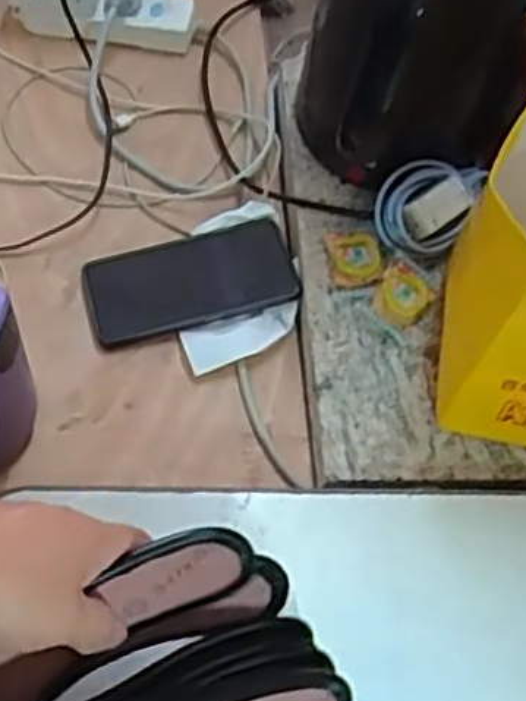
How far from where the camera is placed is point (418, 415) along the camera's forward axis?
2.127ft

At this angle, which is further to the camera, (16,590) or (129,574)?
(129,574)

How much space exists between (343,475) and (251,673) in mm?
190

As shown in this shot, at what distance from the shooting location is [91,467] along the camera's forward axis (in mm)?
632

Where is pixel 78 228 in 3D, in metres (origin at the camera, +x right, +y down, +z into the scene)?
(-0.151, -0.100, 0.720)

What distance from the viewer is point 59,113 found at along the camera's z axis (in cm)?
78.9

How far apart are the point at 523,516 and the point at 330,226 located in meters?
0.262

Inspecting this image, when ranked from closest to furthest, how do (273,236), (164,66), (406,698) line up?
(406,698)
(273,236)
(164,66)

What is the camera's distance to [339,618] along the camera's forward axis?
562mm

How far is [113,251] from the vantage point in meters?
0.712

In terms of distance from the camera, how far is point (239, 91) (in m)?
0.810

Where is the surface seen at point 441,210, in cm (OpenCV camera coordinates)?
(13.2, -10.5, 67.4)

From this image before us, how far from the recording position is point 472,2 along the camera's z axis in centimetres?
57.7

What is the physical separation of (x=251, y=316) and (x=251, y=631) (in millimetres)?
268

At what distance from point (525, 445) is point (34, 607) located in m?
0.388

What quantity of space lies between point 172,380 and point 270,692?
0.276m

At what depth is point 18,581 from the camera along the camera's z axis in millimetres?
367

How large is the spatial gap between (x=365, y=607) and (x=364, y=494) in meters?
0.070

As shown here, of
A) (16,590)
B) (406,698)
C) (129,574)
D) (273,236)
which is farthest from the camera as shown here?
(273,236)

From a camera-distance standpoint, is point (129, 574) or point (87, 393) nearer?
point (129, 574)

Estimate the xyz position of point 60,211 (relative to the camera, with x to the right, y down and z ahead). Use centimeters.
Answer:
(-16.8, -11.5, 72.9)

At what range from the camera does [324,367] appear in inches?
25.97

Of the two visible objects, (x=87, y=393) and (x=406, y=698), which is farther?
(x=87, y=393)
